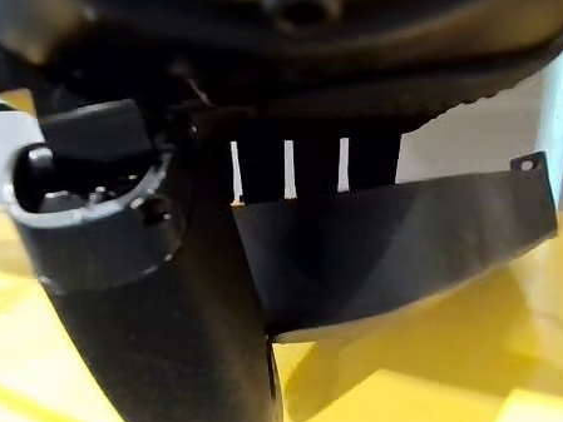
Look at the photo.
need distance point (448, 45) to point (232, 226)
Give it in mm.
43

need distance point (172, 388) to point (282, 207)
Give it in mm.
44

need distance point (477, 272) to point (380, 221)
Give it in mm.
33

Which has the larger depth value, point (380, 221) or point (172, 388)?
point (380, 221)

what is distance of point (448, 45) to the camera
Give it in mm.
56

